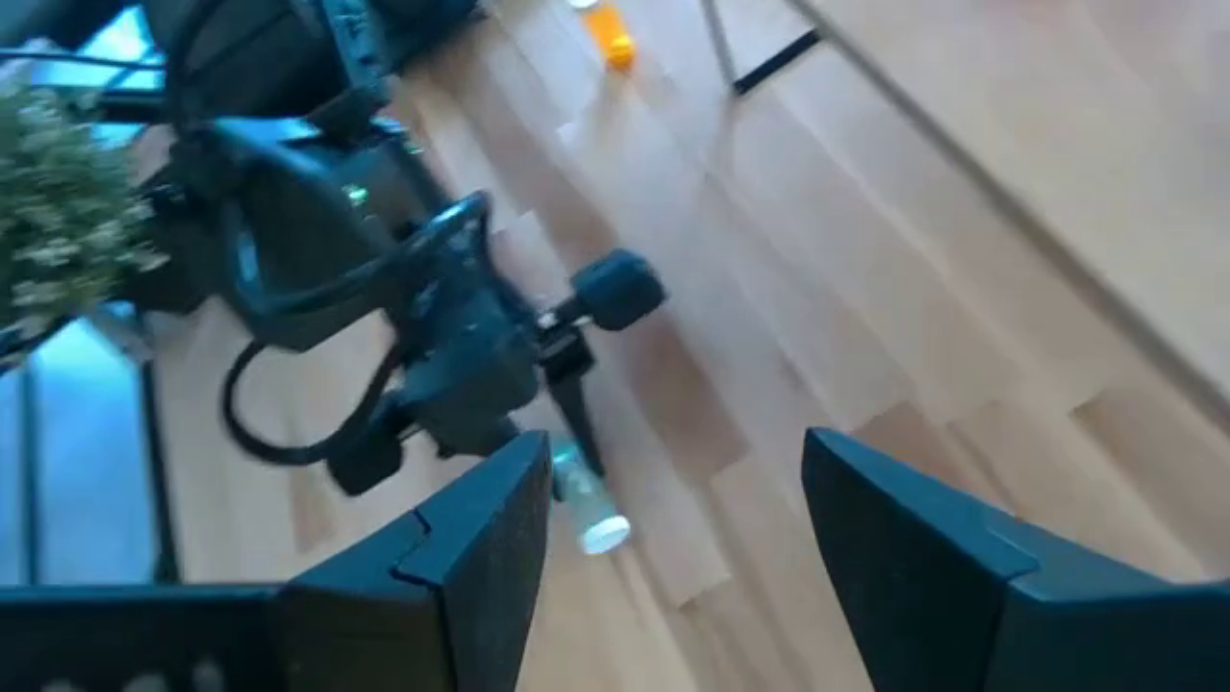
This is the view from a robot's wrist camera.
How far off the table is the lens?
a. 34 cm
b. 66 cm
a
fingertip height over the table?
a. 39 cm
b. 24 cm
b
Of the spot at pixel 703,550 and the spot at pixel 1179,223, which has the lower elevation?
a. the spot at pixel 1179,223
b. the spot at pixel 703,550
b
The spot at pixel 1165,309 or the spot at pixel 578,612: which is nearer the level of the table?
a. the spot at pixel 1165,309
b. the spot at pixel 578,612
b
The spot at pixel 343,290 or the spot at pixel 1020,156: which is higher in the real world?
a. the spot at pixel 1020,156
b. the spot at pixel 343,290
b
